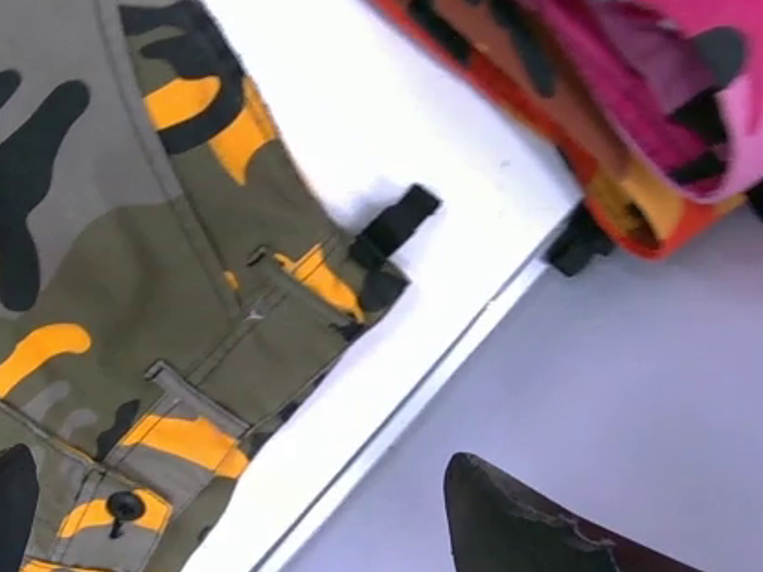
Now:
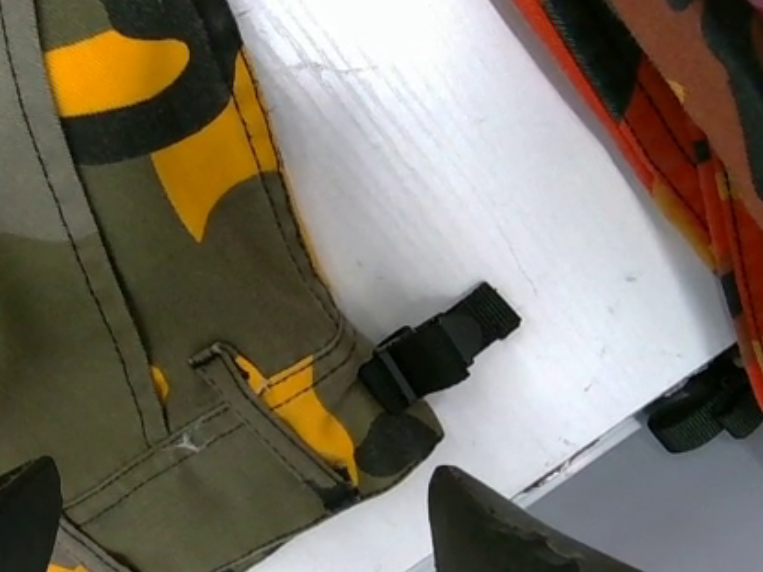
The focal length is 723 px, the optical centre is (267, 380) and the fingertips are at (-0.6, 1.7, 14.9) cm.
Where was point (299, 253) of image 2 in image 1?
[298, 185]
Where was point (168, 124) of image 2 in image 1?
[214, 122]
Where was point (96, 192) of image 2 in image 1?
[180, 169]
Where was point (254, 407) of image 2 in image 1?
[291, 282]
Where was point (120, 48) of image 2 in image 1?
[183, 87]
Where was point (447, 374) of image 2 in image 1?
[401, 238]
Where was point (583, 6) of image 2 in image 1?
[425, 13]
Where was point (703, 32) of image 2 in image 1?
[490, 15]
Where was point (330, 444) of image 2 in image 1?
[341, 298]
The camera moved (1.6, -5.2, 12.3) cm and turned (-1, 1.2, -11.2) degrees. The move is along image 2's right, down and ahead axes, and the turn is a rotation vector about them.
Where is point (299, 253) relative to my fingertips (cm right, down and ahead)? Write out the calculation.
Match in image 1: (298, 185)
Lens distortion: small
Corrected for the turn = (298, 185) rotated by (1, -1.2, 11.2) degrees = (322, 180)
Parallax in y = 180 − 253 = -73 px
Pixels from centre = 180 − 380 = -200 px
Depth = (focal length × move down − pixels from centre × move ahead) / parallax = (723 × (-5.2) − (-200) × 12.3) / (-73) = (-3759.6 − (-2460)) / (-73) = -1299.6 / (-73) = 17.8 cm
Right of the camera = (x − centre x) × depth / focal length = (299 − 267) × 17.8 / 723 = 0.8 cm
Down from the camera = (y − centre y) × depth / focal length = (253 − 380) × 17.8 / 723 = -3.1 cm
From the fingertips = (right, down, depth) − fingertips = (0.8, -3.1, 17.8) − (-0.6, 1.7, 14.9) = (1.4, -4.8, 2.9) cm
Between the fingers? no
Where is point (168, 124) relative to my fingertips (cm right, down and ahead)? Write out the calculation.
Match in image 1: (214, 122)
Lens distortion: small
Corrected for the turn = (214, 122) rotated by (1, -1.2, 11.2) degrees = (251, 101)
Parallax in x = 251 − 168 = 83 px
Pixels from centre = 251 − 267 = -16 px
Depth = (focal length × move right − pixels from centre × move ahead) / parallax = (723 × 1.6 − (-16) × 12.3) / 83 = (1156.8 − (-196.8)) / 83 = 1353.6 / 83 = 16.3 cm
Right of the camera = (x − centre x) × depth / focal length = (168 − 267) × 16.3 / 723 = -2.2 cm
Down from the camera = (y − centre y) × depth / focal length = (124 − 380) × 16.3 / 723 = -5.8 cm
From the fingertips = (right, down, depth) − fingertips = (-2.2, -5.8, 16.3) − (-0.6, 1.7, 14.9) = (-1.6, -7.5, 1.4) cm
Between the fingers? no
